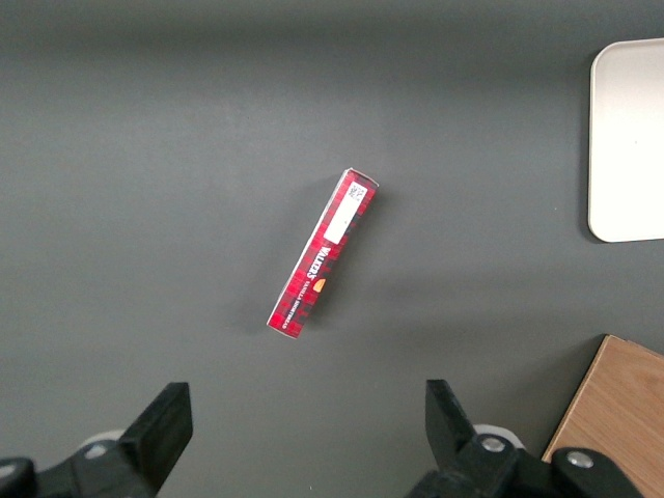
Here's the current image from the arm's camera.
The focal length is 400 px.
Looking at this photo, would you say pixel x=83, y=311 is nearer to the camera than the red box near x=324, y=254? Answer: no
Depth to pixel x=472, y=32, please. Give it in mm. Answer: approx. 512 mm
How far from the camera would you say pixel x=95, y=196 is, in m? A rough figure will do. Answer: approx. 0.54 m
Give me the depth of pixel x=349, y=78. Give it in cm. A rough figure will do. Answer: approx. 52 cm
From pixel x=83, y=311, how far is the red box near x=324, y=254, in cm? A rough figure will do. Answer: approx. 36 cm
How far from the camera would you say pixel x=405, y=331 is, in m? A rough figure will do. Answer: approx. 0.58 m
